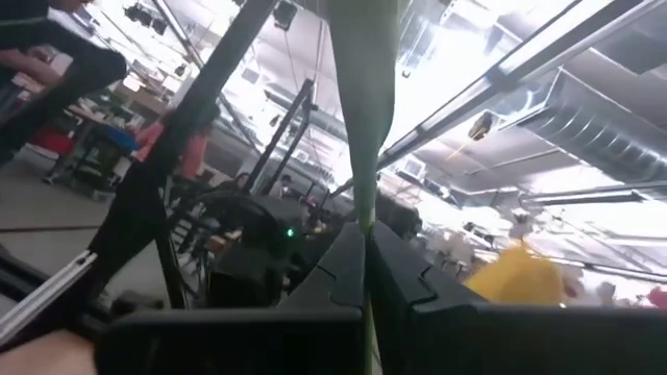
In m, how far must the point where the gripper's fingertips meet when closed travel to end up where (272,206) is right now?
0.249

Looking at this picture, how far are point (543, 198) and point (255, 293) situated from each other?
4.399 meters

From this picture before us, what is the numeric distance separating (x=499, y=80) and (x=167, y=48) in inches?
147.48

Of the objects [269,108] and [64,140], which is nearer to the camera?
[64,140]

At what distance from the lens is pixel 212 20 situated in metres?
3.988

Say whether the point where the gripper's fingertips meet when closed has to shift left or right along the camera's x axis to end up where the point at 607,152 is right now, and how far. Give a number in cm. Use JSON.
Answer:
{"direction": "right", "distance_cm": 212.1}

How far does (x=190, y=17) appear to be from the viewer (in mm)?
4025

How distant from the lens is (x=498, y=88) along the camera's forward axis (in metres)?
2.321

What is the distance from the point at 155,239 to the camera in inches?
20.55

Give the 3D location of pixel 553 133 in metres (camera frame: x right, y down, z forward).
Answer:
(1.685, -0.390, 2.573)

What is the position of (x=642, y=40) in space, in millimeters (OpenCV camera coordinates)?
(1613, -755, 1760)

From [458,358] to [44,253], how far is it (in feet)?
9.788

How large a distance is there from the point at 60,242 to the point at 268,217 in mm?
3016

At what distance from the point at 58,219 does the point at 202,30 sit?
2.643 metres

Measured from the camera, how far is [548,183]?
3.844m

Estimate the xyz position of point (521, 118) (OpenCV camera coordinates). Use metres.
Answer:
(1.412, -0.500, 2.530)

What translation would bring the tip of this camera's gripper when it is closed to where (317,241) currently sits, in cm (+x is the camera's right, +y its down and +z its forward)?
(-3.1, 5.3, 32.5)

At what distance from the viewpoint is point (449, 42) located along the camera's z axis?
2634mm

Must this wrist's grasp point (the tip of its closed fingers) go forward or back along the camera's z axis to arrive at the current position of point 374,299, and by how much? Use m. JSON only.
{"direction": "back", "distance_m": 0.021}

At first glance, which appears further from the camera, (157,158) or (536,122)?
(536,122)

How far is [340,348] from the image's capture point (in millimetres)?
34

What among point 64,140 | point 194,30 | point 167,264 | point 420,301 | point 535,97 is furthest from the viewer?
point 194,30

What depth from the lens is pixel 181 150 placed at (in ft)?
1.735

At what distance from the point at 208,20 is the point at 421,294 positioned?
4640 mm

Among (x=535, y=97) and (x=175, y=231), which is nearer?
(x=175, y=231)

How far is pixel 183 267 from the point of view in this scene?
51.6 centimetres

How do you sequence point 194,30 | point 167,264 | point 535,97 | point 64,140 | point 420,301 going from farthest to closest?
point 194,30, point 64,140, point 535,97, point 167,264, point 420,301
